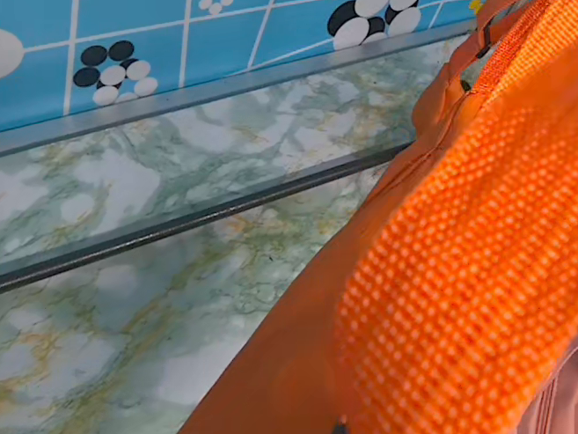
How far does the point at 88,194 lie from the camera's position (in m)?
0.569

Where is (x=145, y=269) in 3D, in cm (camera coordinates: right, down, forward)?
(-12.1, 3.8, 54.4)

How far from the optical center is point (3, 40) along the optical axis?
1.728 ft

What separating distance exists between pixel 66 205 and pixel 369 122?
1.110 feet

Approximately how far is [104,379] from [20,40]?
0.281m

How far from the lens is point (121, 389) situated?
1.620 feet

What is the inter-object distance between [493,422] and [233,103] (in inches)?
23.89

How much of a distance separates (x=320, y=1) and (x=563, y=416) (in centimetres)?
47.8

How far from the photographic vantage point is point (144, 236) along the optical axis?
0.555 m

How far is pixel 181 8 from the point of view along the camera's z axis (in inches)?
23.36

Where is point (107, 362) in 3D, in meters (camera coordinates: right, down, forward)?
(-0.137, 0.101, 0.501)

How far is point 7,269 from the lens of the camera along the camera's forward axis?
52.3 cm

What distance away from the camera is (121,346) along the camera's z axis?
50.9 centimetres

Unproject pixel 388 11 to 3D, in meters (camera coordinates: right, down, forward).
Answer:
(0.138, -0.262, 0.761)

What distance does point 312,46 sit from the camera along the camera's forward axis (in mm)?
745

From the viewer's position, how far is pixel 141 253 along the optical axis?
550 mm
